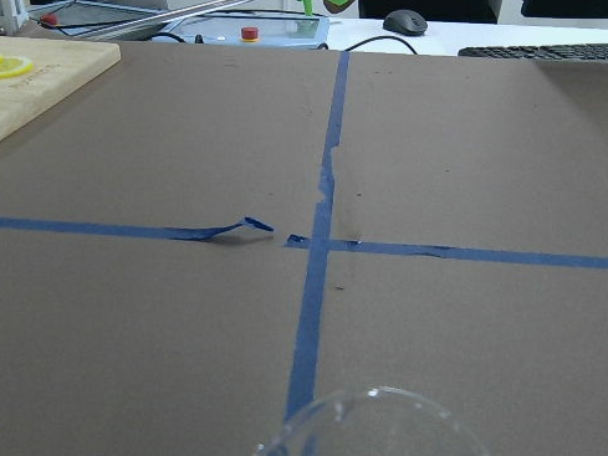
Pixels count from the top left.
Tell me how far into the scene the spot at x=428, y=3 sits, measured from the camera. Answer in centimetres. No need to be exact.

Somewhere near 151 centimetres.

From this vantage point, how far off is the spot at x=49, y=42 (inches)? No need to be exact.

Roughly 23 inches.

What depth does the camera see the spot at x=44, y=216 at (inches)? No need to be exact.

Depth: 13 inches.

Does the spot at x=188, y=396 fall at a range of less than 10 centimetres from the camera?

No

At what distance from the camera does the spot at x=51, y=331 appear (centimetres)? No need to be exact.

The camera is 25 centimetres from the spot at x=51, y=331.

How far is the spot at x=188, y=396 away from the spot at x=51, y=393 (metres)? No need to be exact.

Straight line: 0.05 metres.

